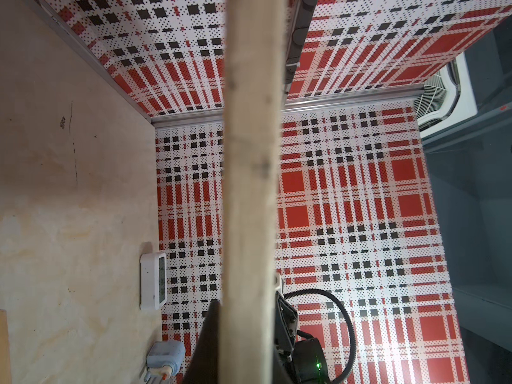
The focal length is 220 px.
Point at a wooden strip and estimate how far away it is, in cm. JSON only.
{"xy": [245, 192], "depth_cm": 5.0}
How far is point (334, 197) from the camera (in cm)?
73.5
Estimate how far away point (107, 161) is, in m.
0.483
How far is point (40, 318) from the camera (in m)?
0.305
